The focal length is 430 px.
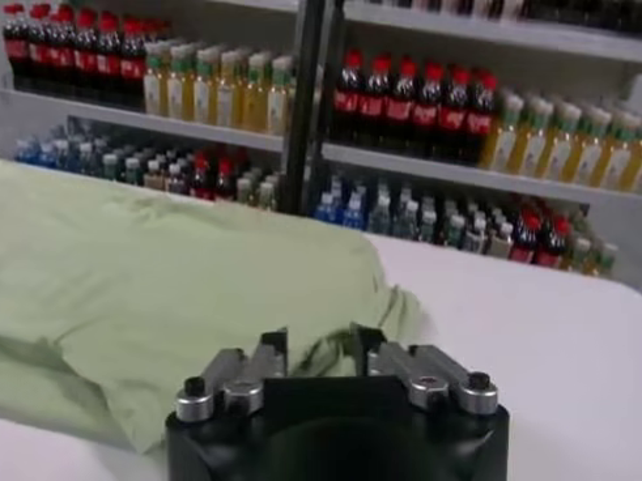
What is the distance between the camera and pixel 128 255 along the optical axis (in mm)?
404

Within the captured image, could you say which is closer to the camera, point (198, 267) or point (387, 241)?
point (198, 267)

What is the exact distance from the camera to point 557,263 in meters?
1.232

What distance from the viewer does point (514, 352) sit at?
36.2cm

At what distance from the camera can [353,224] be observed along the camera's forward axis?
1.267m

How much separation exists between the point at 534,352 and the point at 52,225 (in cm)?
47.1

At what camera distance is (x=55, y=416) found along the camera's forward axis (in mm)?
242

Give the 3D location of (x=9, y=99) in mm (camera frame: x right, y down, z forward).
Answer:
(-936, -422, 1278)

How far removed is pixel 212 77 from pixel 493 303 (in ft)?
3.431

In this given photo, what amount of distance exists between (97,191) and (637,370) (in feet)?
1.918

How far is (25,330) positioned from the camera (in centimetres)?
29.4

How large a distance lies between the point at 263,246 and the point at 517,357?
10.27 inches

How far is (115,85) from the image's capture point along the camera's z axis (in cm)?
124.5

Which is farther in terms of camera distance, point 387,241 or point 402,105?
point 402,105

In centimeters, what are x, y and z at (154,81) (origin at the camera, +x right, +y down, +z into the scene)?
(-46.9, -44.8, 121.3)

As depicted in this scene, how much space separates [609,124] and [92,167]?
4.821 feet

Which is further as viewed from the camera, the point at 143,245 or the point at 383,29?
the point at 383,29

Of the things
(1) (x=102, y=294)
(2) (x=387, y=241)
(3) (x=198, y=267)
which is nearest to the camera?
(1) (x=102, y=294)

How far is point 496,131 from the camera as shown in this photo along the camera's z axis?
1.148 meters

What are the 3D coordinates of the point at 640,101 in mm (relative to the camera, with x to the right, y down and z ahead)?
(973, -425, 1338)

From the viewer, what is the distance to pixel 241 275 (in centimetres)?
40.4

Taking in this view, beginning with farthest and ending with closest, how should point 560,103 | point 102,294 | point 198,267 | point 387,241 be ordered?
1. point 560,103
2. point 387,241
3. point 198,267
4. point 102,294

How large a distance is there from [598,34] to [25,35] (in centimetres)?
153.4
